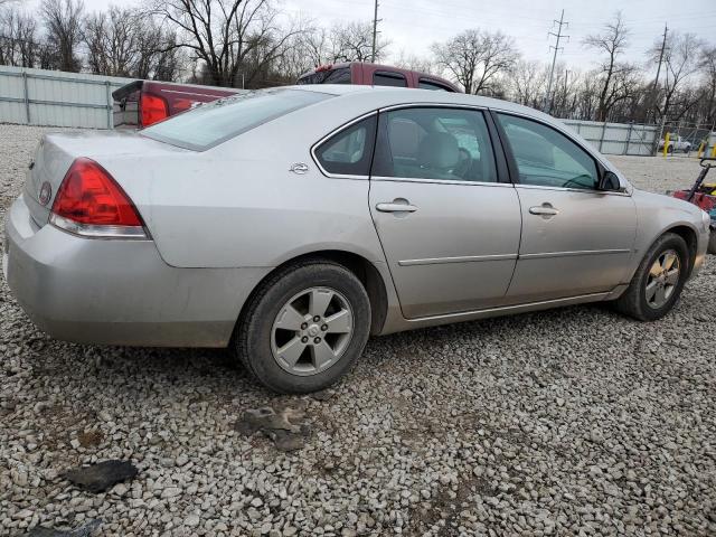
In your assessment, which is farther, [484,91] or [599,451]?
[484,91]

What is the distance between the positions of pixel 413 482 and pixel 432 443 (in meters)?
0.30

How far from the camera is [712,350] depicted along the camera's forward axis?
12.5 ft

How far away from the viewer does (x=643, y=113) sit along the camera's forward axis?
6531 cm

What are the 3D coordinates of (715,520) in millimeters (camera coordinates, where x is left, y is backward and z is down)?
(-1405, -2162, 992)

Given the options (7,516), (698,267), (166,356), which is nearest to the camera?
(7,516)

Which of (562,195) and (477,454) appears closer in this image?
(477,454)

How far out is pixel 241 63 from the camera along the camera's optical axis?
39.6m

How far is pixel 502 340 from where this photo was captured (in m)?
3.68

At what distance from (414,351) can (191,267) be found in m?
1.62

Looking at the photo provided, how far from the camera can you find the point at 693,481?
2377mm

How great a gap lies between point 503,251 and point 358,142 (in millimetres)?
1083

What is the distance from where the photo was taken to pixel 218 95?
296 inches

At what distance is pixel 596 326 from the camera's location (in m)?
4.10

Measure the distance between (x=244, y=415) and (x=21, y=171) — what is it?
26.4 feet

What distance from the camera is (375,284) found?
2840mm

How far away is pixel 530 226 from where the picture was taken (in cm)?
325

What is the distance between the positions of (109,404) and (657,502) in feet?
7.83

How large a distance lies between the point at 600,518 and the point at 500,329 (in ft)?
6.03

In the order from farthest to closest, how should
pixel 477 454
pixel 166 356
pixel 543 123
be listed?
pixel 543 123 > pixel 166 356 > pixel 477 454

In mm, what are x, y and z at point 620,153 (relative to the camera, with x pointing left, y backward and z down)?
(-15923, -33375, -6960)

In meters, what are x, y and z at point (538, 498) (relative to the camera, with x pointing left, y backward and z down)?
(-0.72, -2.19, 0.92)

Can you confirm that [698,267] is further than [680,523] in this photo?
Yes
